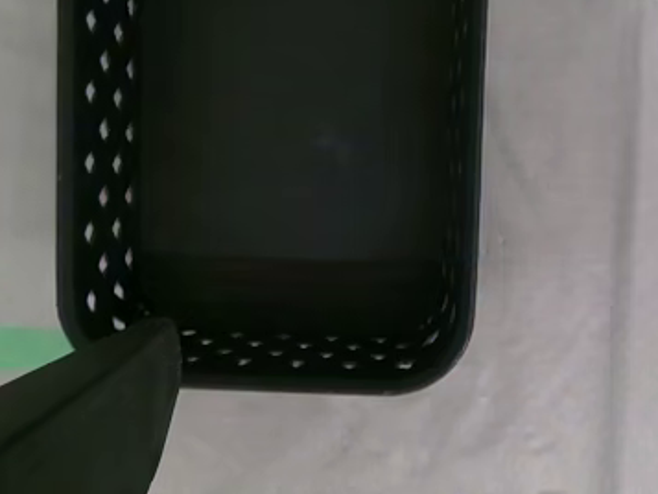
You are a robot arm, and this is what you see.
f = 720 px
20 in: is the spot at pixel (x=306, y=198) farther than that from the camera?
No.
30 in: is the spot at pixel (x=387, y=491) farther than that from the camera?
No.
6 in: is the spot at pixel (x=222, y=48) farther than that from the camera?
Yes.
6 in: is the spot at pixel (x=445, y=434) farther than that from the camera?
Yes.
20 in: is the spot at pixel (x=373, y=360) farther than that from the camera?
No.
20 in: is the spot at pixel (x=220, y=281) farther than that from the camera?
No.
